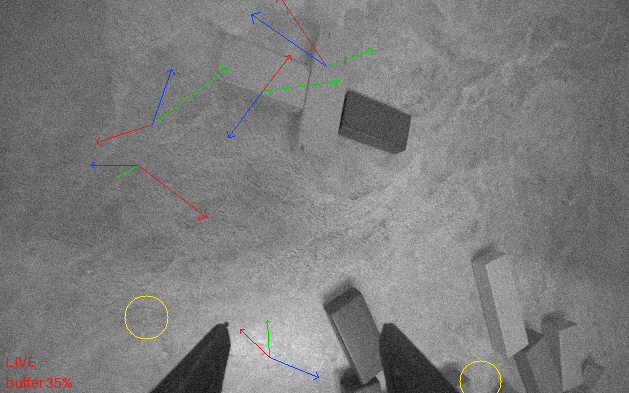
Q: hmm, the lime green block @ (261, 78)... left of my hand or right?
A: Left
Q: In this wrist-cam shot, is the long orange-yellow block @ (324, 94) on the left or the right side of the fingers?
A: Right
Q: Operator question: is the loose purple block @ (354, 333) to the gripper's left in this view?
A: No
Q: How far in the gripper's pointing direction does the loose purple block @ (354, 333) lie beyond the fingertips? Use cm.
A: About 4.3 cm
